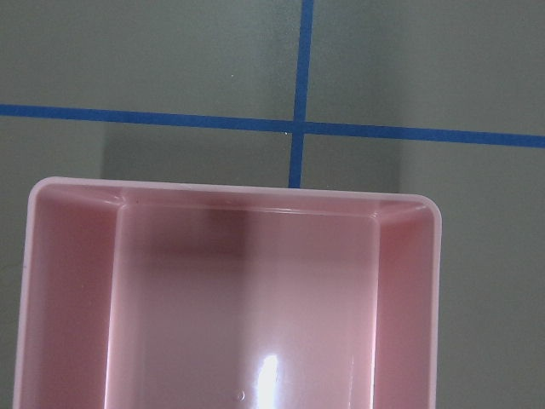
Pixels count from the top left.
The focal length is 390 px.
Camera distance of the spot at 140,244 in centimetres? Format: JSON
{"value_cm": 33.6}
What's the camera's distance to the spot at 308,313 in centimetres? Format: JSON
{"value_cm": 32.9}
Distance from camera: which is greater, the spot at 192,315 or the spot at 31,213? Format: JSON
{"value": "spot at 192,315"}
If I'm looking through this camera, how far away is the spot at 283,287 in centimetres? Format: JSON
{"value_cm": 33.1}
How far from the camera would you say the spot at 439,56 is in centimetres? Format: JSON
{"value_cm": 33.7}
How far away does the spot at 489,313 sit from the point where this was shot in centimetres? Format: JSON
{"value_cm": 32.9}
